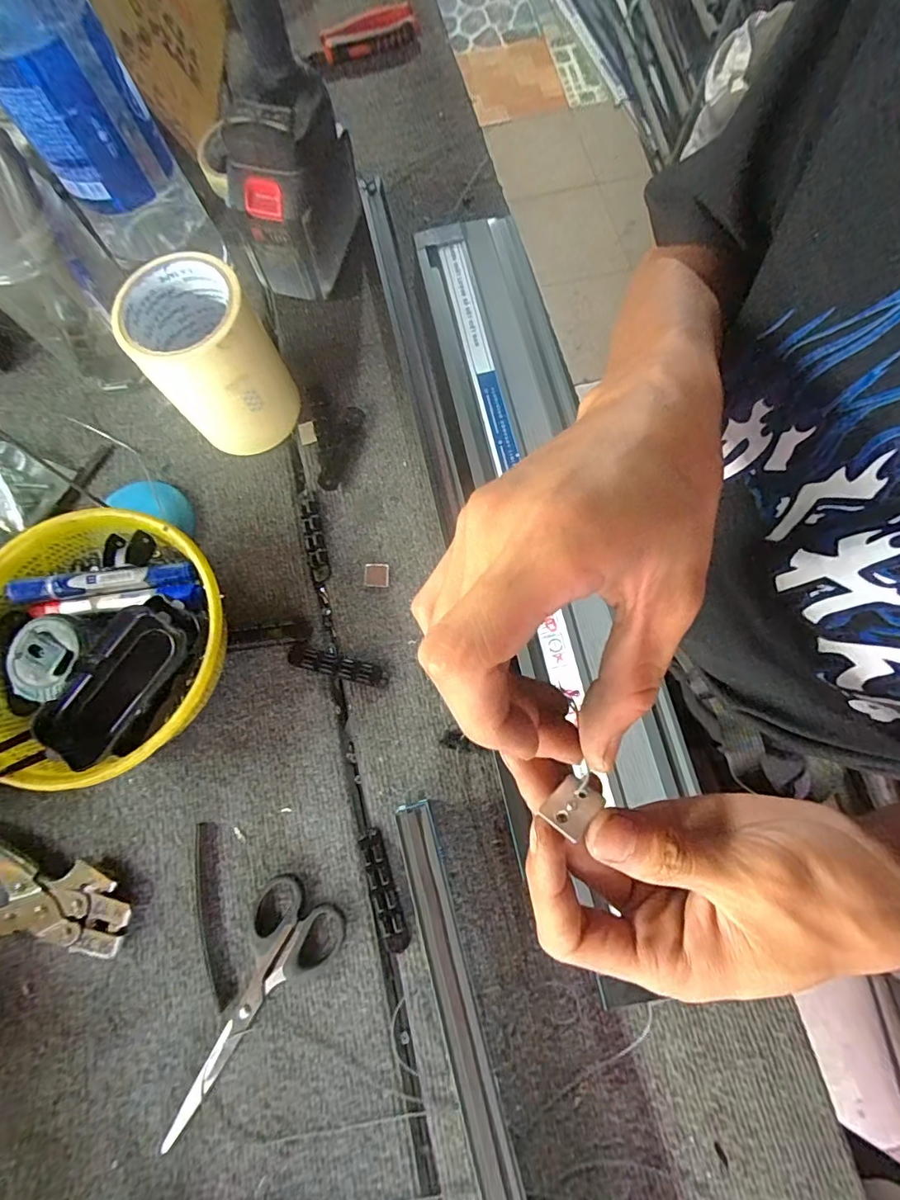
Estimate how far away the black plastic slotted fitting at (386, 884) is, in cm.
36.4
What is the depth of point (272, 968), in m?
0.340
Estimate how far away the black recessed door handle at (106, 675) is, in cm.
34.9
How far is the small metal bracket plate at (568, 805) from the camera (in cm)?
18.0
